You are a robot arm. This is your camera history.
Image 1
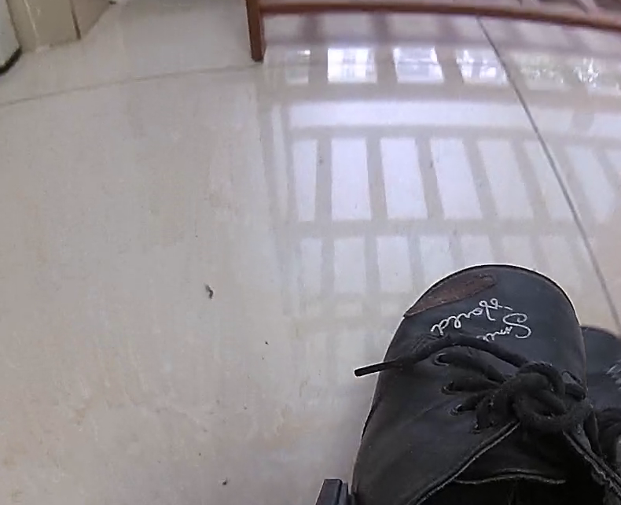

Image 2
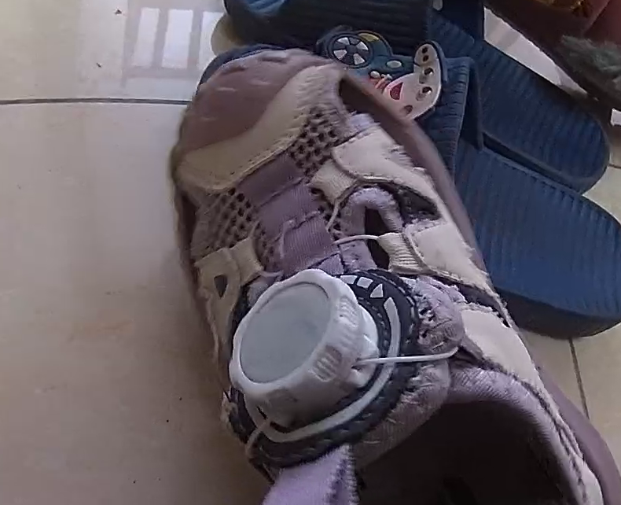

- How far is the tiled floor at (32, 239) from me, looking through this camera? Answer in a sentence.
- The camera is separated from the tiled floor at (32, 239) by 19.3 centimeters.
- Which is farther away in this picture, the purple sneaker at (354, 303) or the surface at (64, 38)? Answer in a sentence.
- Given the purple sneaker at (354, 303) and the surface at (64, 38), the farther one from the lens is the surface at (64, 38).
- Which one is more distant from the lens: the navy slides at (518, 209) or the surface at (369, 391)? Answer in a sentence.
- Comparing how far the navy slides at (518, 209) and the surface at (369, 391) are from the camera, the farther is the navy slides at (518, 209).
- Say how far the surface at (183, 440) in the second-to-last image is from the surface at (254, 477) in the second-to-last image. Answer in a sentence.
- The surface at (183, 440) in the second-to-last image and the surface at (254, 477) in the second-to-last image sit about 4.2 centimeters from each other.
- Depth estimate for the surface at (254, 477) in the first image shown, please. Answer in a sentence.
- The distance between the lens and the surface at (254, 477) in the first image shown is 26.4 centimeters.
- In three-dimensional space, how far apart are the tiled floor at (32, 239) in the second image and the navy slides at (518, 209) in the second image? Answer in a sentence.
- The 3D distance between the tiled floor at (32, 239) in the second image and the navy slides at (518, 209) in the second image comes to 17.9 centimeters.
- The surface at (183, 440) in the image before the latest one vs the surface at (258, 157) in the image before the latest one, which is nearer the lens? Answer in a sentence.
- Of the two, the surface at (183, 440) in the image before the latest one and the surface at (258, 157) in the image before the latest one, the one nearest the camera is the surface at (183, 440) in the image before the latest one.
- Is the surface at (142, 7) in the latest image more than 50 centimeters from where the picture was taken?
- No
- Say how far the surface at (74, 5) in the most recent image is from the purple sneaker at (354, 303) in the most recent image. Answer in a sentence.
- A straight line from the surface at (74, 5) in the most recent image to the purple sneaker at (354, 303) in the most recent image would be 23.0 centimeters long.
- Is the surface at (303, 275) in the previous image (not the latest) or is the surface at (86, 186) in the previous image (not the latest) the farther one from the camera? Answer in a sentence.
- Measured from the camera, the farther of the surface at (303, 275) in the previous image (not the latest) and the surface at (86, 186) in the previous image (not the latest) is the surface at (86, 186) in the previous image (not the latest).
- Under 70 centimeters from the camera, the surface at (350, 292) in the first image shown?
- Yes
